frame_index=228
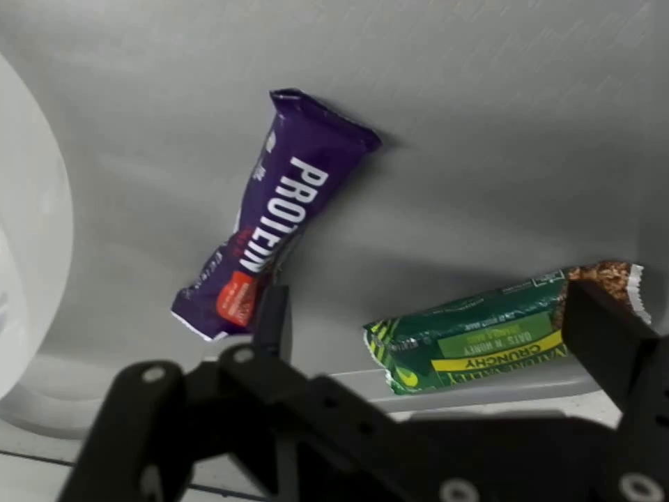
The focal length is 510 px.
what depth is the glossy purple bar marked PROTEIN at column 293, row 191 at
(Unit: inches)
8 inches
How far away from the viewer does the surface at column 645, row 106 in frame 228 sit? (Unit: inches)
8 inches
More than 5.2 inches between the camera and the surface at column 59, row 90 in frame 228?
Yes
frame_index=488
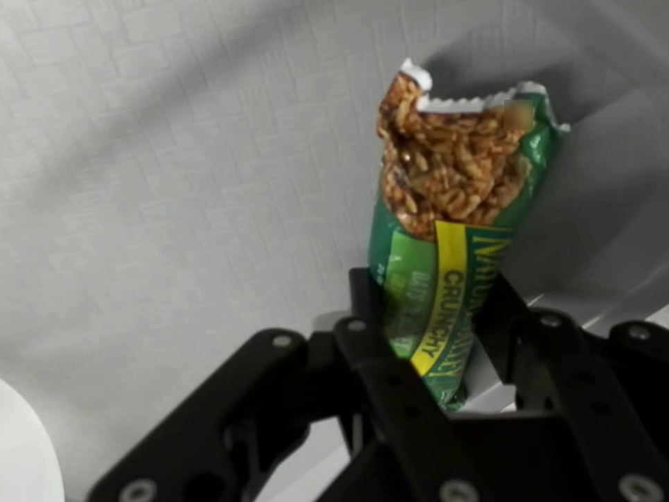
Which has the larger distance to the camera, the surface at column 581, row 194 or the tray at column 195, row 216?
The tray at column 195, row 216
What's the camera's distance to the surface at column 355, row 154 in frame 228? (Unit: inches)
8 inches
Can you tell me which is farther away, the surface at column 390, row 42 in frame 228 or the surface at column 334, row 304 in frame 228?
The surface at column 334, row 304 in frame 228
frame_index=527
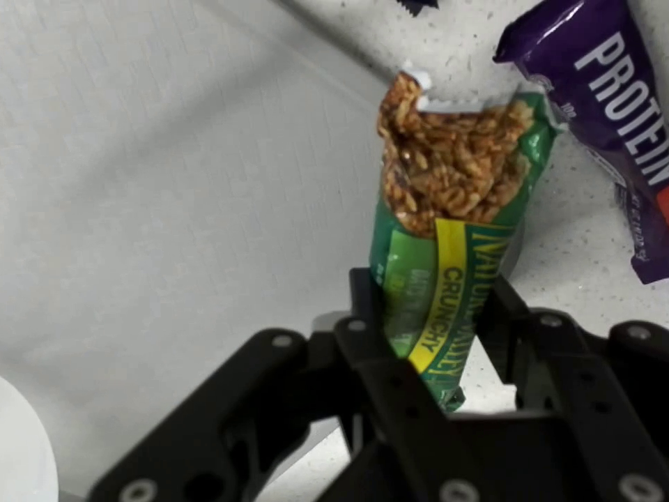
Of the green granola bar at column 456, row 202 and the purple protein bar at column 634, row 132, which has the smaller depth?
The green granola bar
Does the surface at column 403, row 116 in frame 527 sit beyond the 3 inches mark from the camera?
Yes
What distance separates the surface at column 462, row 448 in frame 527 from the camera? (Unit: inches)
3 inches
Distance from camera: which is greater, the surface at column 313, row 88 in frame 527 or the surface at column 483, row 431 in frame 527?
The surface at column 313, row 88 in frame 527
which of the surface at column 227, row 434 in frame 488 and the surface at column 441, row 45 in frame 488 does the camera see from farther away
The surface at column 441, row 45 in frame 488
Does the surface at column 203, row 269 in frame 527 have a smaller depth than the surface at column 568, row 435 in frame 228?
No
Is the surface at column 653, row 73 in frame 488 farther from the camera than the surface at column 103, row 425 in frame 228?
Yes
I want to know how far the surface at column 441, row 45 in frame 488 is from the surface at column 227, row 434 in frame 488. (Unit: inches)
4 inches
